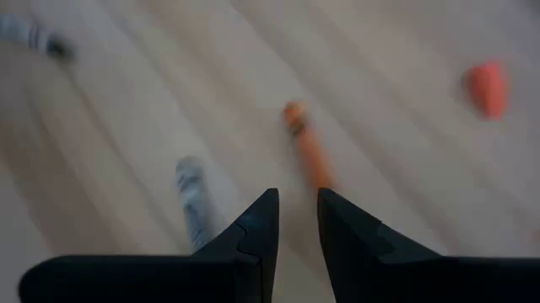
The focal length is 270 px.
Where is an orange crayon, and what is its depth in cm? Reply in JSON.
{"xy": [308, 147], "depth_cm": 12.9}
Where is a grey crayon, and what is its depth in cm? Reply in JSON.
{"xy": [194, 202], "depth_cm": 12.8}
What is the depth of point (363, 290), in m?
0.07
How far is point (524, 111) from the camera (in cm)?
12.5
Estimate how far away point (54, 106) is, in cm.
14.6
